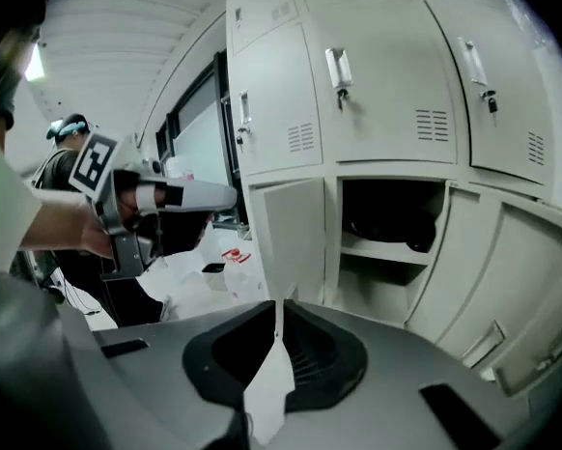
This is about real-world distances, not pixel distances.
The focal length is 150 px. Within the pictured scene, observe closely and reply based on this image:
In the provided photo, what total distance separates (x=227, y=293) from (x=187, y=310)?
0.410 metres

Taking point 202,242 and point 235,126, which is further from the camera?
point 202,242

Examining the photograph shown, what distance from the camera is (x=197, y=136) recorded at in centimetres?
176.2

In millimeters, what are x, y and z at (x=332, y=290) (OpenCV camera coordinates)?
(163, 205, 423)

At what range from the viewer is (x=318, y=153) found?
0.321 metres

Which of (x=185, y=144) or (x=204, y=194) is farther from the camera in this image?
(x=185, y=144)

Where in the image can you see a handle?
(336, 70)

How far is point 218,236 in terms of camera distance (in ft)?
5.708

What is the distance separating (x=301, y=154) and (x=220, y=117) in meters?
1.514

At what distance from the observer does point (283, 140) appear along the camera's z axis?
356mm

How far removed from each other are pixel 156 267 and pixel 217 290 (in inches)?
53.23

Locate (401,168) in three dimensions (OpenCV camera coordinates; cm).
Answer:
(24.0, -11.5, 23.5)

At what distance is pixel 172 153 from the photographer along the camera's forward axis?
7.417ft

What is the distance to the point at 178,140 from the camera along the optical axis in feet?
6.952

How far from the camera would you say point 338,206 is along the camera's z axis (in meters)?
0.339

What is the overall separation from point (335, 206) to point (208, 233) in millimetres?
1447

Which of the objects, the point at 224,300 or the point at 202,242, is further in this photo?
the point at 202,242

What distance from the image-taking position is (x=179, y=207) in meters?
0.120
